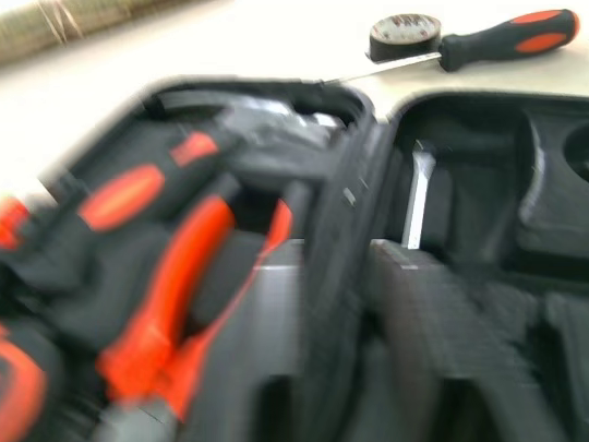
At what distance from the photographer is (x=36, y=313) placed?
0.157 m

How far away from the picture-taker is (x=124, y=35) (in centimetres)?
38.8

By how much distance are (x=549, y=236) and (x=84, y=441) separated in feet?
0.554

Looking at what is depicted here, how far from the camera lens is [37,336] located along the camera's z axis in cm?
14.5

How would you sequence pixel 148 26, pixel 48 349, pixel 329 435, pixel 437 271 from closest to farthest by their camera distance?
pixel 437 271, pixel 329 435, pixel 48 349, pixel 148 26

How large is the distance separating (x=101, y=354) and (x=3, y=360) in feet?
0.100

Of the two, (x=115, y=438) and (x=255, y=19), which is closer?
(x=115, y=438)

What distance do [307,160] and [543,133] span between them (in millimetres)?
106

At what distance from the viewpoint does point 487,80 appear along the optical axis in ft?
0.856

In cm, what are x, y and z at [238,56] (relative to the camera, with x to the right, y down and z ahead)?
(-4.2, -12.4, 32.6)

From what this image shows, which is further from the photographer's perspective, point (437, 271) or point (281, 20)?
point (281, 20)

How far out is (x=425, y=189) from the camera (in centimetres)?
18.5

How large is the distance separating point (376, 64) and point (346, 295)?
0.664 ft

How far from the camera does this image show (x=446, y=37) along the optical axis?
280 mm

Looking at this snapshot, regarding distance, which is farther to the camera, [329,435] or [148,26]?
[148,26]

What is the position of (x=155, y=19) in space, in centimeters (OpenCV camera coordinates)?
(-13.0, -19.0, 40.9)

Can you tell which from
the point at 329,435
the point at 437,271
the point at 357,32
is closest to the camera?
the point at 437,271

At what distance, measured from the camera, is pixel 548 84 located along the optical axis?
0.248 meters

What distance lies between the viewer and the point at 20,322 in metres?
0.155

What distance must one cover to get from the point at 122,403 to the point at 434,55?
271 millimetres

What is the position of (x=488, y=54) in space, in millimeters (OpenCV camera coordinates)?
(124, -108, 275)

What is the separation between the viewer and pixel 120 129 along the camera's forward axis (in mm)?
231

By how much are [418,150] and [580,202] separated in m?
0.074
